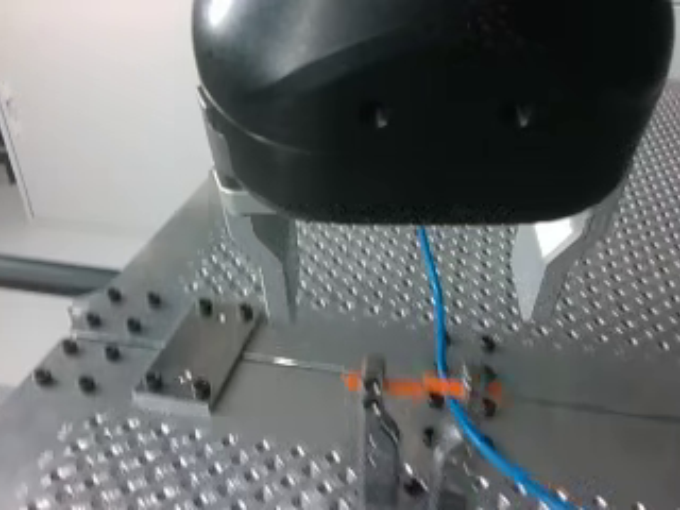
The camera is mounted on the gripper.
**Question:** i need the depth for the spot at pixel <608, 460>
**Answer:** 350 mm

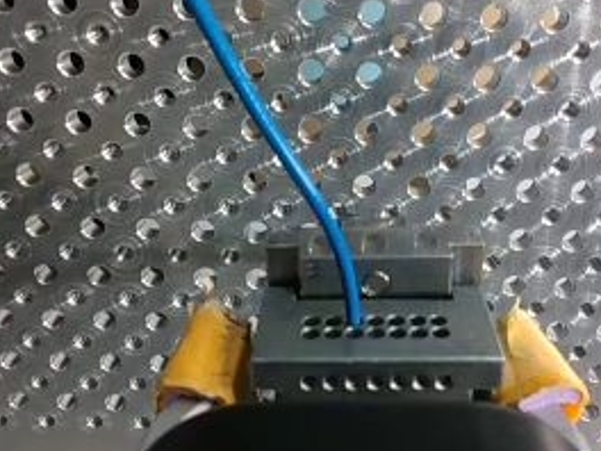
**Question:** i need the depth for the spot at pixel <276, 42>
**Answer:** 233 mm

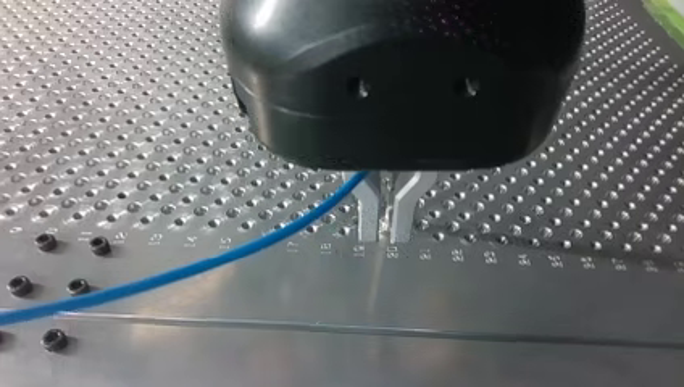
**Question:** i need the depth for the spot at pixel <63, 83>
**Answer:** 402 mm

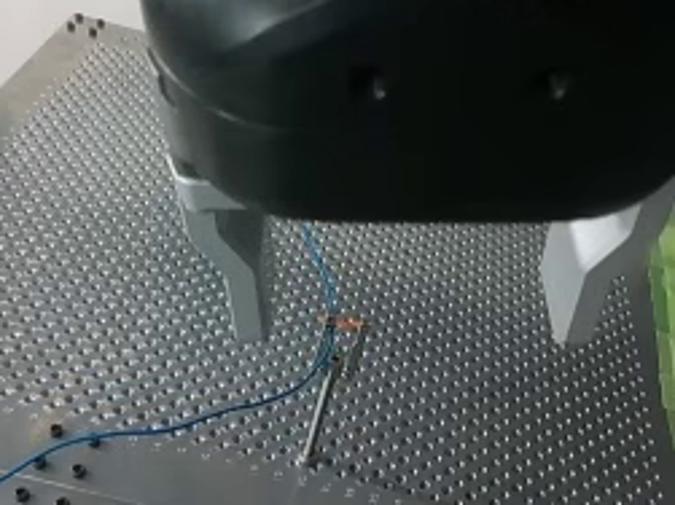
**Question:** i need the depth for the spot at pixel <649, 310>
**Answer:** 909 mm

